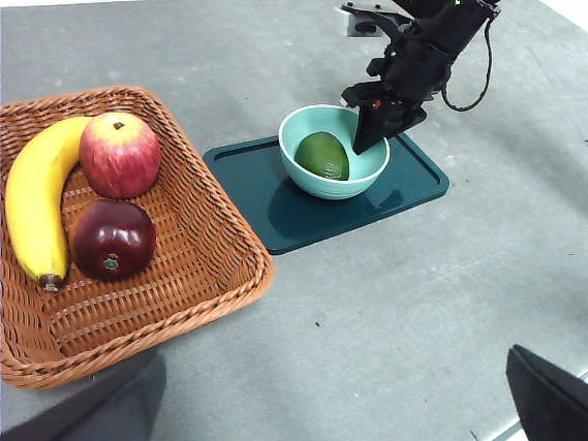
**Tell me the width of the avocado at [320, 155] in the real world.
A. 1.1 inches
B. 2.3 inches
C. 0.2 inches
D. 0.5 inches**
B

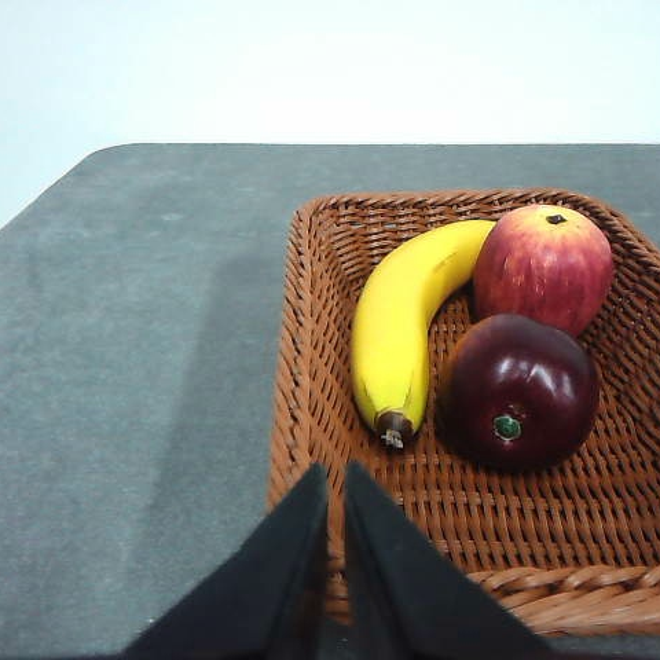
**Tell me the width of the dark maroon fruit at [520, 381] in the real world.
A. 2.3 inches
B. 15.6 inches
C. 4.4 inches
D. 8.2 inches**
A

